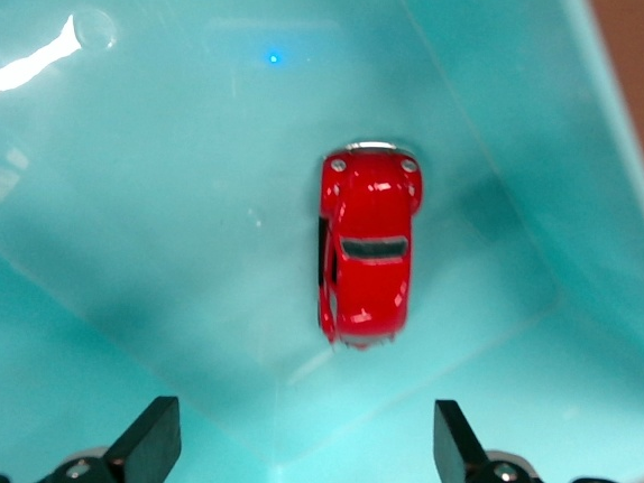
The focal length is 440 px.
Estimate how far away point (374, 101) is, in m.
0.222
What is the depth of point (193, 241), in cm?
23.9
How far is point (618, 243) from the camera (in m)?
0.188
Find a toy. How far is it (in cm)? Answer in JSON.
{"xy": [370, 202], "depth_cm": 21.0}
